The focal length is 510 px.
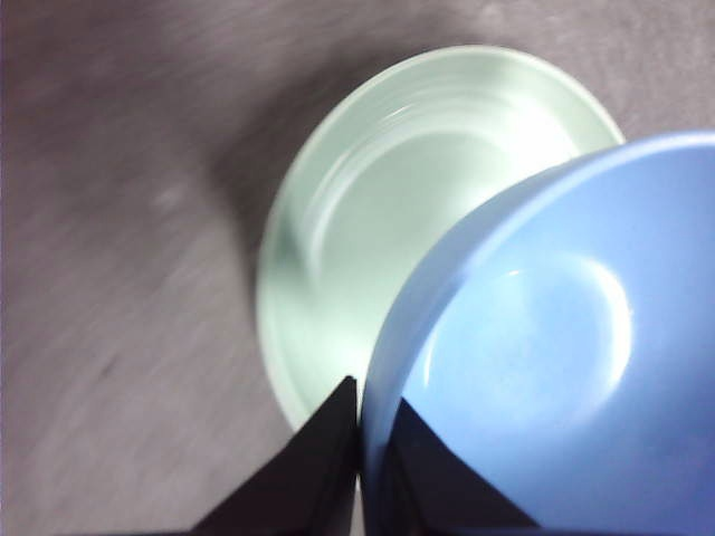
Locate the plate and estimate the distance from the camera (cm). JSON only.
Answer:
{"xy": [391, 223], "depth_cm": 23.4}

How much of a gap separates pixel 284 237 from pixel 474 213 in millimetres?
103

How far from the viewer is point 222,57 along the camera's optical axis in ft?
0.683

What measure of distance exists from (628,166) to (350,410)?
0.290 ft

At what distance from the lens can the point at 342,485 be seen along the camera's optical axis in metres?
0.091

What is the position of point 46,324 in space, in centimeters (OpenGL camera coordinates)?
(-12.2, -2.1, -19.4)

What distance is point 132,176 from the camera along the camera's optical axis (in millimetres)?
200

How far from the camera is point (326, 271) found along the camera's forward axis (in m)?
0.224

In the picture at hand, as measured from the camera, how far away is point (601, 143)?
252 mm

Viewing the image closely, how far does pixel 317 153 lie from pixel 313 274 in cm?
5.2

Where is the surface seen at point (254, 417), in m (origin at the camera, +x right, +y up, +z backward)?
(-0.049, -0.066, -0.225)

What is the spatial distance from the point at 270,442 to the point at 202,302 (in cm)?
7.1

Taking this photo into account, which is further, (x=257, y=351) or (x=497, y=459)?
(x=257, y=351)

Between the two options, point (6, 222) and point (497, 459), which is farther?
point (6, 222)

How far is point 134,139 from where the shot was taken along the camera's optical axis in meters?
0.199

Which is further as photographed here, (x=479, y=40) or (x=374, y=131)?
(x=479, y=40)

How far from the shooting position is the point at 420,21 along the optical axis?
0.237m

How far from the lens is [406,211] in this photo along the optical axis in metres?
0.236
